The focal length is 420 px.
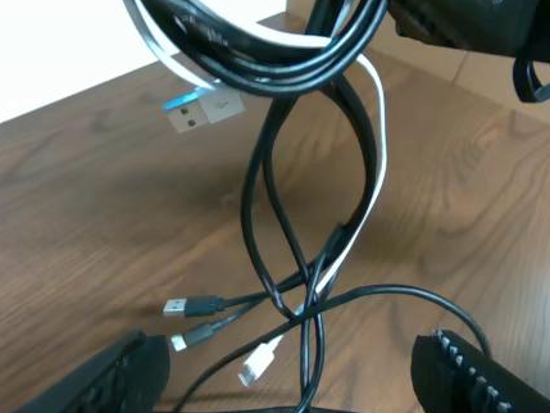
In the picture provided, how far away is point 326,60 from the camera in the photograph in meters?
0.121

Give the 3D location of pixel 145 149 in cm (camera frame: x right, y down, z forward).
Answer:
(-17.0, -7.5, 55.5)

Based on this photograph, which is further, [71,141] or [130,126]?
[130,126]

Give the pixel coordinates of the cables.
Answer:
(264, 59)

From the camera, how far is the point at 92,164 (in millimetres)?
522

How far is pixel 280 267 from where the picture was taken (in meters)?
0.445

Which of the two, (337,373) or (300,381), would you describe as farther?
(337,373)

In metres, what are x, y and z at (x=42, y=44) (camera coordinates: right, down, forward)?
(-0.301, -0.211, 0.550)

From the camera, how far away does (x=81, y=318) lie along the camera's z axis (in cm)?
38.1

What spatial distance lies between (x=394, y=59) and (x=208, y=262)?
62.4 centimetres

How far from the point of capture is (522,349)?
0.408 metres

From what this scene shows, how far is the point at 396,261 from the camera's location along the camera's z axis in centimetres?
47.1

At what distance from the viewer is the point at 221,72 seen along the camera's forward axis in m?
0.110

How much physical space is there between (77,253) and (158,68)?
387 mm

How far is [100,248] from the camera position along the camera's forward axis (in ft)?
1.434

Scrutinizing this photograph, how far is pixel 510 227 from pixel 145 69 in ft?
1.984

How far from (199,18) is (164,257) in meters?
0.365

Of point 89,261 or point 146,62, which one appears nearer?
point 89,261
